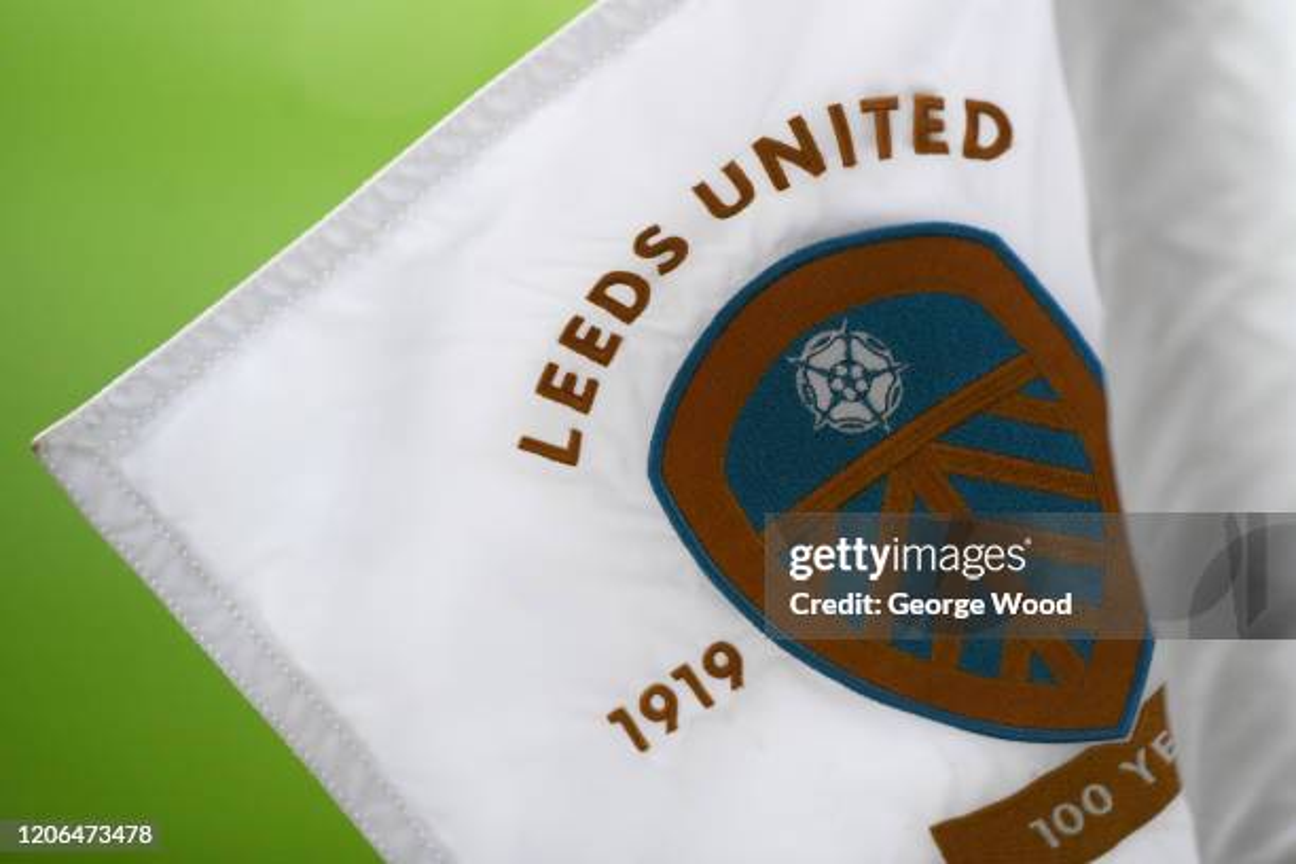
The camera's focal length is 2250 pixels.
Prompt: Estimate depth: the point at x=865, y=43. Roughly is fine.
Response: That's 0.61 m.

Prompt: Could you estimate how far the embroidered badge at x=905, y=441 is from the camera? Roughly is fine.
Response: Its depth is about 0.62 m.

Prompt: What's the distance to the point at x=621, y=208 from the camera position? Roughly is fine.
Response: 0.61 m or so.

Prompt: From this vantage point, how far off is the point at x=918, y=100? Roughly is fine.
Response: The camera is 0.61 m from the point at x=918, y=100.

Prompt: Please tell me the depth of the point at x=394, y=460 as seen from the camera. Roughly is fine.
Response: That's 0.61 m.

